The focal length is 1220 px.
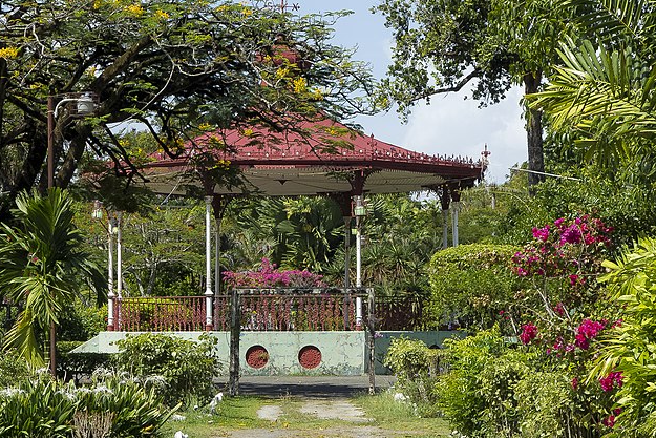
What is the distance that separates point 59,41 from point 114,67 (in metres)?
0.98

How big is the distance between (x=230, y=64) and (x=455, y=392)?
26.4 ft

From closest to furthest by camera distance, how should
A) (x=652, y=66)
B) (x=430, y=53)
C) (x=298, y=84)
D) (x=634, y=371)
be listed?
(x=634, y=371) → (x=652, y=66) → (x=298, y=84) → (x=430, y=53)

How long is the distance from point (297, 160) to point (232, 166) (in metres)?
1.66

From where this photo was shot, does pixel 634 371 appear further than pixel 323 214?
No

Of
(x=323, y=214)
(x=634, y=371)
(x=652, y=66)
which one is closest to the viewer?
(x=634, y=371)

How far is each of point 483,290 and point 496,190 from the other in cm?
2728

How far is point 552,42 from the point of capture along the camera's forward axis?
12.5 metres

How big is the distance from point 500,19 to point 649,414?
8.60m

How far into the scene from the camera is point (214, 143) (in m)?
21.0

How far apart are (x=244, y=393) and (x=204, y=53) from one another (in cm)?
624

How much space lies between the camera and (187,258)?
3821 centimetres

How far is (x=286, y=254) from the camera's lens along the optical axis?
33457 mm

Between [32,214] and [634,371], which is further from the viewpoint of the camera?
[32,214]

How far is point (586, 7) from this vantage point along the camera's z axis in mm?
10399

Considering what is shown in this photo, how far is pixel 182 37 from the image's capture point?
18346 mm

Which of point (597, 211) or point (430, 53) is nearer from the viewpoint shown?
point (597, 211)

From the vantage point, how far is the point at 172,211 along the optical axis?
128ft

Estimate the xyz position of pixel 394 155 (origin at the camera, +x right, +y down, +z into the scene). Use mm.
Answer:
(1332, -1273, 24655)

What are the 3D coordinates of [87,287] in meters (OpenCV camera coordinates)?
(-3.44, 0.98, 17.33)

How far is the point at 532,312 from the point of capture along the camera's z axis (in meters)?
12.2

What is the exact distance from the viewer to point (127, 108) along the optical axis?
62.2ft

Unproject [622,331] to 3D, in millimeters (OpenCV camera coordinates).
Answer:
(1651, 629, 6894)
